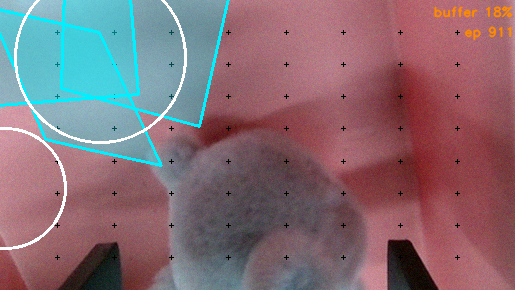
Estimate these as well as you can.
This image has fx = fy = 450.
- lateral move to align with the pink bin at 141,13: Left 0.051m.
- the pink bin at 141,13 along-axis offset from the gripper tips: 0.044m.
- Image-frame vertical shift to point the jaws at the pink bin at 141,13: Up.
